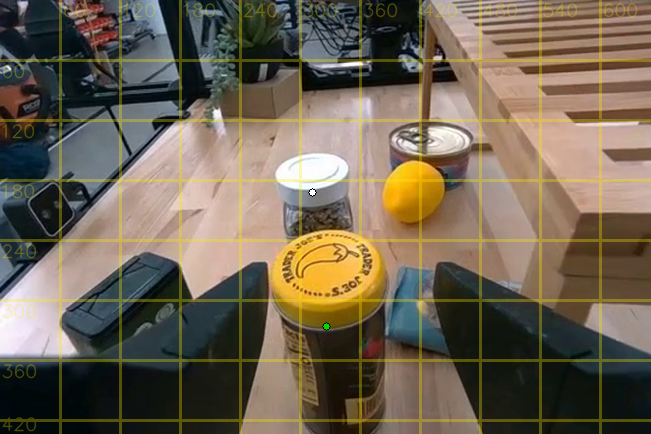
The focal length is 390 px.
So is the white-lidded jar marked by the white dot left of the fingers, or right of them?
left

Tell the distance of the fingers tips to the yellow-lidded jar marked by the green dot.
roughly 5 cm

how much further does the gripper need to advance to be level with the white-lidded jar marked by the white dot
roughly 12 cm

